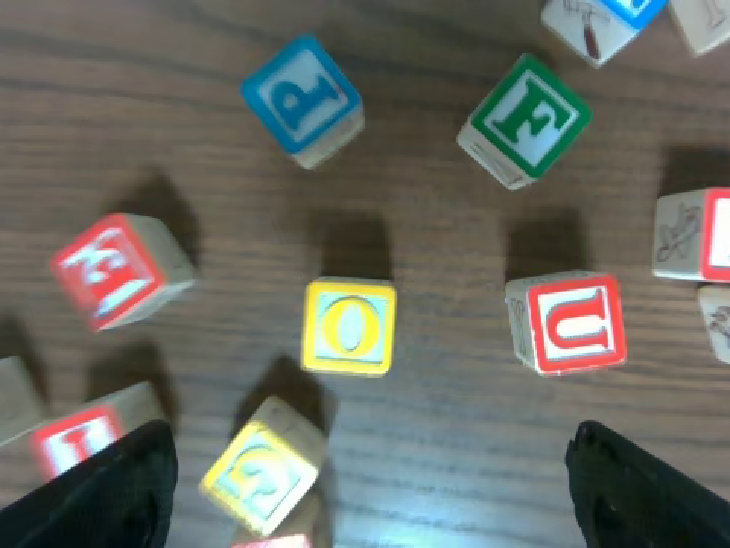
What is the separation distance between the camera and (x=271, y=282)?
7.66 inches

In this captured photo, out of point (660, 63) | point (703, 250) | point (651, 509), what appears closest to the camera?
point (651, 509)

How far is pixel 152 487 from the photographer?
0.289 ft

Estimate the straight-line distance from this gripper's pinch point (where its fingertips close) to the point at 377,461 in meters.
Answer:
0.109

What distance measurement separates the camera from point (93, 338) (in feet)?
0.650

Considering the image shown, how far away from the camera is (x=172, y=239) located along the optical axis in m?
0.191

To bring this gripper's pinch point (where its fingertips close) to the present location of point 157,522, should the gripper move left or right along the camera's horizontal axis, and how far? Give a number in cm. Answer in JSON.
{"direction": "left", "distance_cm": 3.8}

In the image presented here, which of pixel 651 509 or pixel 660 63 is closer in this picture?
pixel 651 509

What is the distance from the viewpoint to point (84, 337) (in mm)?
198

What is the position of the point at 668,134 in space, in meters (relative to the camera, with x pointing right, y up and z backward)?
(0.116, 0.053, -0.187)

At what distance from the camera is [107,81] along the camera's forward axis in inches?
7.61

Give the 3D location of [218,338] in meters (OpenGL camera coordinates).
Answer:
(-0.058, -0.026, -0.196)

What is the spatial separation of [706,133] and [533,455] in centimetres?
14.1

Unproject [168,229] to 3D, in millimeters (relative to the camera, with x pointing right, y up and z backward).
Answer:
(-76, 17, -192)

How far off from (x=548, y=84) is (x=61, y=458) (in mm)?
206

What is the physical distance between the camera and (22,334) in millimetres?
199

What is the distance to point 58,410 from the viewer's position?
0.200 m

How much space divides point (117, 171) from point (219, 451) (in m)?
0.118

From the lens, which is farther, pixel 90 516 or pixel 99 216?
pixel 99 216

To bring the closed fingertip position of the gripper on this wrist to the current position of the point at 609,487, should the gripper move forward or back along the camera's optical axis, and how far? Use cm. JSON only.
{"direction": "back", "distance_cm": 1.8}

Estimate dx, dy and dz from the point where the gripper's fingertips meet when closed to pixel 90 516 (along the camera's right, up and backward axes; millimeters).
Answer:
(-39, -1, 24)

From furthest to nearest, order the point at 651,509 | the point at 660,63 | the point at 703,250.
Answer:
1. the point at 660,63
2. the point at 703,250
3. the point at 651,509

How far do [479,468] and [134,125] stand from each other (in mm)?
192

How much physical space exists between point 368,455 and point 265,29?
0.562ft

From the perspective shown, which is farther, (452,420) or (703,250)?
(452,420)

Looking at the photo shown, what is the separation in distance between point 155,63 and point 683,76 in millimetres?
203

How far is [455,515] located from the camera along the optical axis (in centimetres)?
19.6
